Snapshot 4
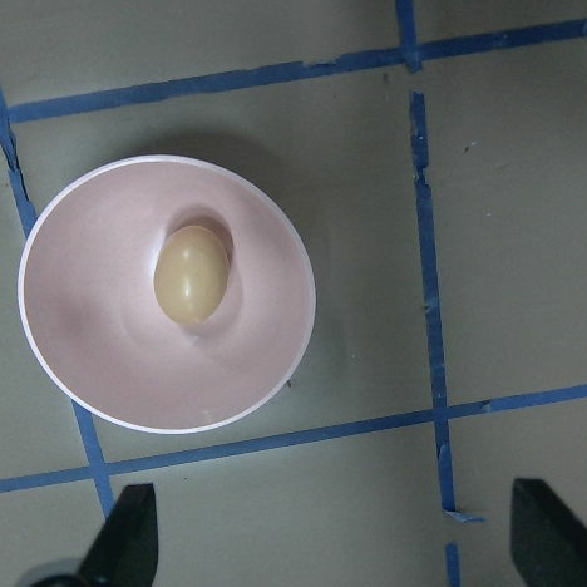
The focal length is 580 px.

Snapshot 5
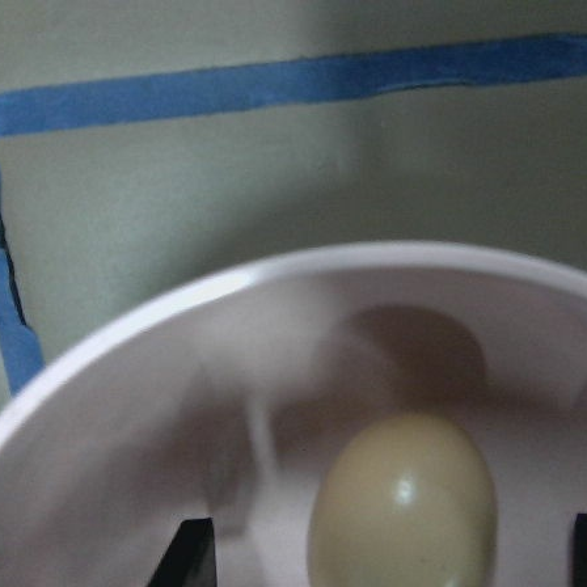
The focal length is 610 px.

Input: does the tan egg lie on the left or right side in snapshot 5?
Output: right
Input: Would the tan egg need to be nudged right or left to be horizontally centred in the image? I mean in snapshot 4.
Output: right
